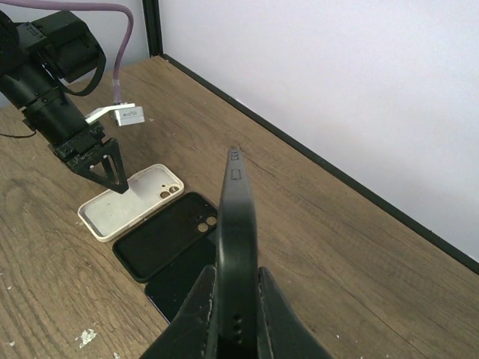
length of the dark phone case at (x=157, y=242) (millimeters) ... 154
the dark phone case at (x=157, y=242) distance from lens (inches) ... 16.3
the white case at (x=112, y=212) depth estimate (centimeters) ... 43.9
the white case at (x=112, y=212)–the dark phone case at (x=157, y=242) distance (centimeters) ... 8.9
